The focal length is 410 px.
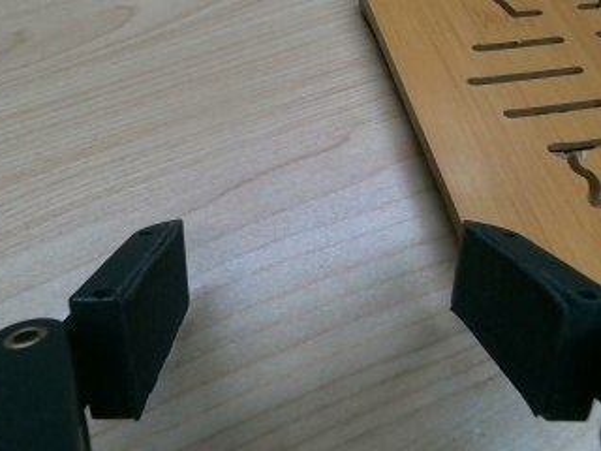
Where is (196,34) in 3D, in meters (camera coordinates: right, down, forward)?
(-0.040, -0.073, 0.153)

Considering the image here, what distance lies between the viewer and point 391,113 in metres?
0.14

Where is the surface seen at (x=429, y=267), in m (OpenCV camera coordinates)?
(0.036, 0.012, 0.117)

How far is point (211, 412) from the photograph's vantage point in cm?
9.6

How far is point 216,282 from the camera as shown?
0.361 ft

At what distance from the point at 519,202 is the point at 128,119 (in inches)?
4.90

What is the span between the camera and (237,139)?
0.434 ft

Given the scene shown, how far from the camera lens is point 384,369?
10.3 cm

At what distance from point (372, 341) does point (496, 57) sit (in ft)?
0.36

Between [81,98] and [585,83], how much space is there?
17.1 centimetres

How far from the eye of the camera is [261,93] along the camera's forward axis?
142 millimetres

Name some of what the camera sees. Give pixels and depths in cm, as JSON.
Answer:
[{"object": "top board", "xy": [541, 113], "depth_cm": 13.8}]

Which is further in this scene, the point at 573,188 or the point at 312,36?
the point at 312,36

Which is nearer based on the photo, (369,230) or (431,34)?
(369,230)

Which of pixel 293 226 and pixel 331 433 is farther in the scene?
pixel 293 226

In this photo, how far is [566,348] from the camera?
6.6cm

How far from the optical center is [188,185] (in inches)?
4.85
